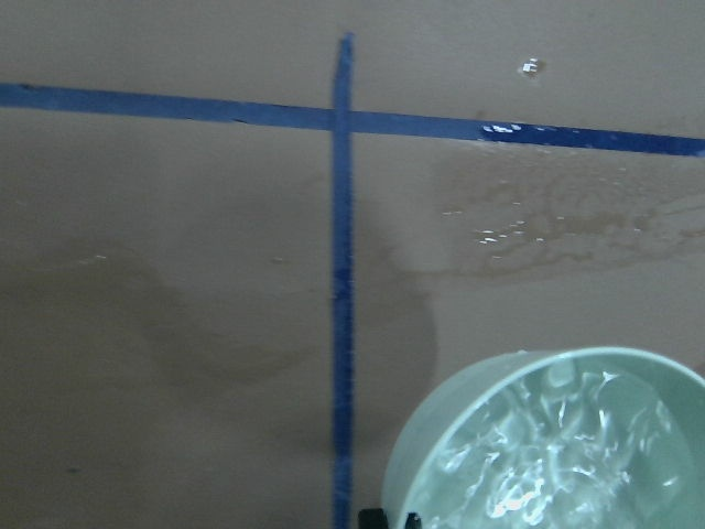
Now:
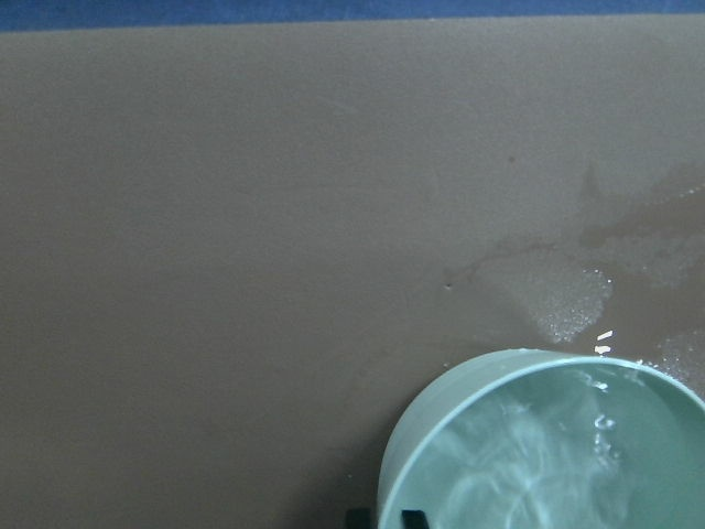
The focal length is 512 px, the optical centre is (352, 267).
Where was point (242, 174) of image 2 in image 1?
out of view
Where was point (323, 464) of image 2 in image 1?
out of view
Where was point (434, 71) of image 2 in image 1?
out of view
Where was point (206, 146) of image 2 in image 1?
out of view
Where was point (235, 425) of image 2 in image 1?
out of view
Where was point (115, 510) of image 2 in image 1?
out of view
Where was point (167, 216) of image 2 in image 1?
out of view
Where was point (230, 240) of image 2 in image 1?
out of view
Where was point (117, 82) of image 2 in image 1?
out of view
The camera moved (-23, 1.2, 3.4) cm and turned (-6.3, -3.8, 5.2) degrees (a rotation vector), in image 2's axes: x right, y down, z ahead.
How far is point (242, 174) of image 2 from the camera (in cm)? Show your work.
Match in image 1: out of view, so can't triangulate
Depth ≈ 16.9 cm
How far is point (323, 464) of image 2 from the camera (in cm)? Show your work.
Match in image 1: out of view, so can't triangulate
Depth ≈ 18.7 cm
